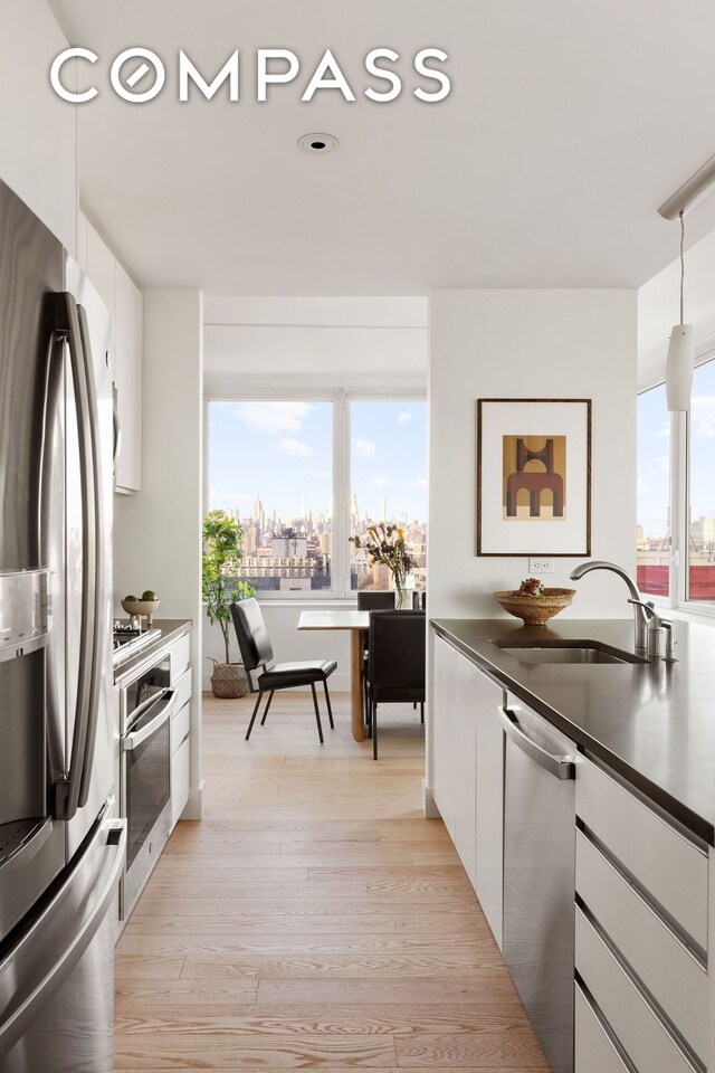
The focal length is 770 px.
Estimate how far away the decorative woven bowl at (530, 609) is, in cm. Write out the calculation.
Edge pixels: (494, 599), (575, 593)
True size ≈ 34.5 cm
Apparent size = √((575 - 494)² + (599 - 593)²) = 81 px
Distance = focal length × true size / apparent size = 770 × 34.5 / 81 = 328.0 cm
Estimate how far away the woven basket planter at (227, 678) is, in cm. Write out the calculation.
Edge pixels: (210, 681), (248, 681)
True size ≈ 30.1 cm
Apparent size = 248 - 210 = 38 px
Distance = focal length × true size / apparent size = 770 × 30.1 / 38 = 609.9 cm
